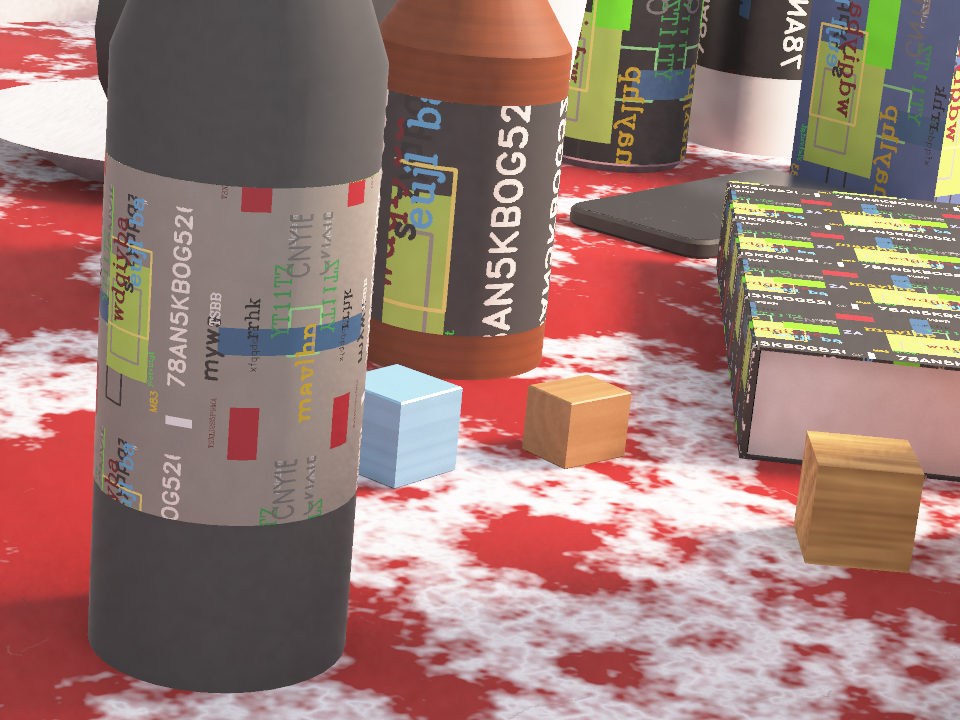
Does the camera see the point at [233, 490] from a shorter distance than the block near [858, 501]?

yes

How far back from the lens is the point at [724, 339]? A rough figure will do.

From the lens, the point at [724, 339] is about 0.78 metres away.

Need the camera-distance difference: the cube near [408, 426] minus the point at [207, 185]. A rough figure will do.

The front-to-back separation from the point at [207, 185] back to the cube near [408, 426] is 0.16 metres.

Quick one: depth of the point at [508, 169]? A rough figure will do.

Seen from the camera, the point at [508, 169] lies at a depth of 0.69 metres.

what is distance of the point at [814, 182] to the camera
A rough figure will do.

From the viewpoint of this photo, the point at [814, 182] is 1.02 metres away.

Tell me how far it is between the cube near [408, 426] and the block near [858, 501]. A rough figure will do.

The block near [858, 501] lies at a distance from the cube near [408, 426] of about 0.13 metres.

Distance of the point at [750, 93] from the lens? A rough figure will do.

The point at [750, 93] has a depth from the camera of 1.10 metres.

Let me know the depth of the point at [871, 679]. A rough figure will do.

The depth of the point at [871, 679] is 0.52 metres.

